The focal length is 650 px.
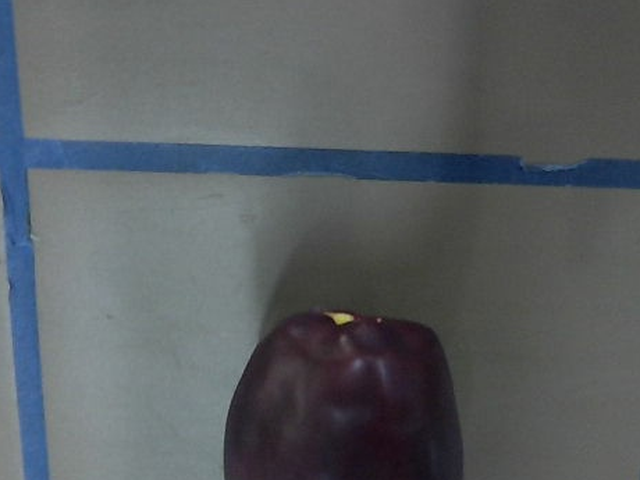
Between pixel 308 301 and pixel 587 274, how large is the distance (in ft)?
0.332

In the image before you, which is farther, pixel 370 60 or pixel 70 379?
pixel 70 379

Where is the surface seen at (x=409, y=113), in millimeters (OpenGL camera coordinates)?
(30, 43, -220)

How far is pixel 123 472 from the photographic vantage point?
248mm

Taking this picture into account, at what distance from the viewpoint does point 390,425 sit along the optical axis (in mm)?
179

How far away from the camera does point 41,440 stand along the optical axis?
247 millimetres

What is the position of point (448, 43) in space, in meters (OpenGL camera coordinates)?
(0.042, 0.065, -0.216)

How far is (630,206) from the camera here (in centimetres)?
22.5

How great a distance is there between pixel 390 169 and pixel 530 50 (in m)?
0.060

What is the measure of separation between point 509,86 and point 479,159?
0.084 ft

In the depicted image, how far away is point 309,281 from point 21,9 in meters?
0.131

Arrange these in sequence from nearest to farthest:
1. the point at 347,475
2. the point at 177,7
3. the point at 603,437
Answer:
the point at 347,475, the point at 177,7, the point at 603,437

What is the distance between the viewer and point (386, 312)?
234 millimetres

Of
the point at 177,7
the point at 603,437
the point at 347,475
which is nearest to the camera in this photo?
the point at 347,475

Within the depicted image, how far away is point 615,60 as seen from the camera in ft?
0.707

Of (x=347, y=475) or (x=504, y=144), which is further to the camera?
(x=504, y=144)

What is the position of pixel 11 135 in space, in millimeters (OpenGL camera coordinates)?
(-105, 35, -225)

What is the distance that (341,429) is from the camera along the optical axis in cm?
17.7

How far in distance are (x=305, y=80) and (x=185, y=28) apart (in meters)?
0.042

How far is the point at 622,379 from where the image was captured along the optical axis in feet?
0.776

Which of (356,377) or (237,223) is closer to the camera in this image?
(356,377)

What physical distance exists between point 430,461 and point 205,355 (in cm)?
9.5

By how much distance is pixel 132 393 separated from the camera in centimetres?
24.2
